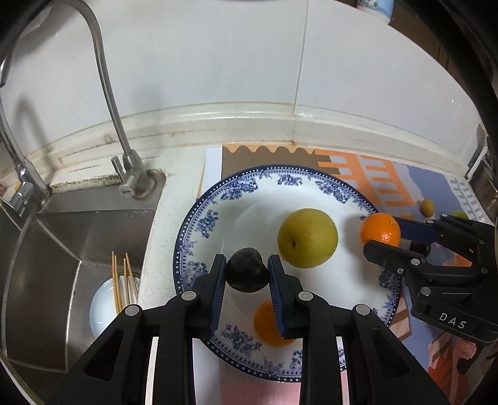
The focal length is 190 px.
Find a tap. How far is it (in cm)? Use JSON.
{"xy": [109, 94], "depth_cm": 12.5}
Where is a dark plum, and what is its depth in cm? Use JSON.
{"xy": [247, 273], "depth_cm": 10.6}
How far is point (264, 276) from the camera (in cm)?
10.9
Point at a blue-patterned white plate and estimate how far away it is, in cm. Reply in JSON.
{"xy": [236, 193], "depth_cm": 19.7}
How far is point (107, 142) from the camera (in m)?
0.245
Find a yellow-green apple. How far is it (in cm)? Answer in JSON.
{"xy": [307, 238], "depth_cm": 12.8}
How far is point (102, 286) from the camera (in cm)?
25.4
